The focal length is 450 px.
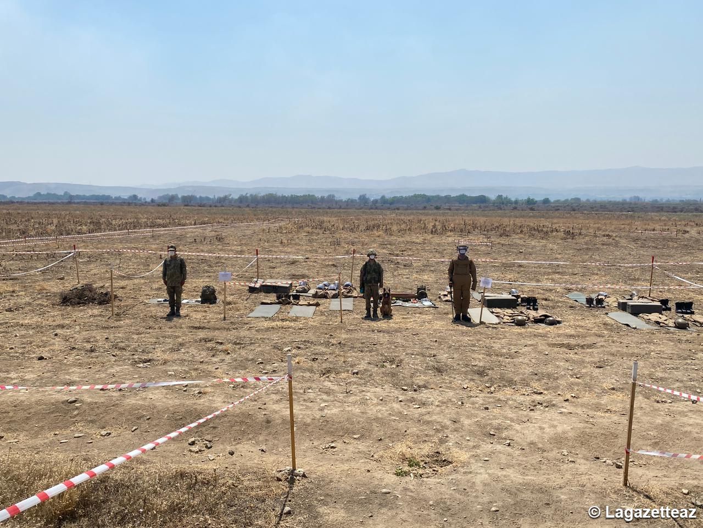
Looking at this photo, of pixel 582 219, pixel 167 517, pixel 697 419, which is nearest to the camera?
pixel 167 517

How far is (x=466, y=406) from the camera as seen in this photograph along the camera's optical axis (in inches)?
270

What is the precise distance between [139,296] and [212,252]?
10803mm

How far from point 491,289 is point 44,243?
26.1 m

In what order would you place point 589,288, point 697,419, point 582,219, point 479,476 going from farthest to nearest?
point 582,219, point 589,288, point 697,419, point 479,476

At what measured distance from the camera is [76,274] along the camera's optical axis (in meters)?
17.2

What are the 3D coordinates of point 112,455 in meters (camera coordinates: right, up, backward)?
(-2.85, -2.28, -5.38)

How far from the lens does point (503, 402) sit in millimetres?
7012

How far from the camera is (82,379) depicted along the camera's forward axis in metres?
7.62

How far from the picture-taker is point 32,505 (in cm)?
319

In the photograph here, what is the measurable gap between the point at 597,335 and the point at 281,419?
7927mm

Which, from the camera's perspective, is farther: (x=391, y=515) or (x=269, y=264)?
(x=269, y=264)

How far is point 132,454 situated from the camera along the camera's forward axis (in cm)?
422

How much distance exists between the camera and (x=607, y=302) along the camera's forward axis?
45.0 feet

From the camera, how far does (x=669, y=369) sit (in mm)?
8242

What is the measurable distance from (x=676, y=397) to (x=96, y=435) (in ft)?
28.4

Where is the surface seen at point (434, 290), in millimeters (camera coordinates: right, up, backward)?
(2882, -904, -15602)

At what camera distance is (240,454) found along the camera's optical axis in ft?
18.0

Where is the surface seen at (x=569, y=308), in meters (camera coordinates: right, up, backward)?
(6.38, -1.31, -13.20)

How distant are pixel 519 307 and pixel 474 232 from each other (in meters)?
25.2

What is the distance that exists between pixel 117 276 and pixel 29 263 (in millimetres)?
5911

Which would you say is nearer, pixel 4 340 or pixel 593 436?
pixel 593 436

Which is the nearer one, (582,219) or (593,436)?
(593,436)
